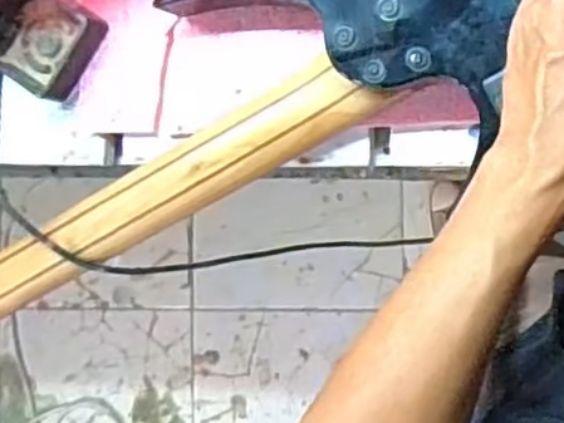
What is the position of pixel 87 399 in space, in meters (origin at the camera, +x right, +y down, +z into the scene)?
(-0.330, 0.328, 1.532)

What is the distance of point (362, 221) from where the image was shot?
1.377 metres

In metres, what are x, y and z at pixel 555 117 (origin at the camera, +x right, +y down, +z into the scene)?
(0.137, -0.046, 0.362)

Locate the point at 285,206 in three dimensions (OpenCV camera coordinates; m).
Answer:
(0.016, -0.013, 1.417)

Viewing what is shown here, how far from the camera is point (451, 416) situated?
36.0 cm

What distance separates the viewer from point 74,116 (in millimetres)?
622

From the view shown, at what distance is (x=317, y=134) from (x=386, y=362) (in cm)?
21.6

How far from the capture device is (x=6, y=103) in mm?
642

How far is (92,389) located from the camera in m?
1.530

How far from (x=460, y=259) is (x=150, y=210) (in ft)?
0.895

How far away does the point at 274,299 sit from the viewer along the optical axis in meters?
1.414

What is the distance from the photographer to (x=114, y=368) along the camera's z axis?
151.6 cm

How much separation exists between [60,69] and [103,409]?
40.93 inches

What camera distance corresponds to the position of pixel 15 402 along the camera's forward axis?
1582 mm

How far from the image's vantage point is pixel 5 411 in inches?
62.49
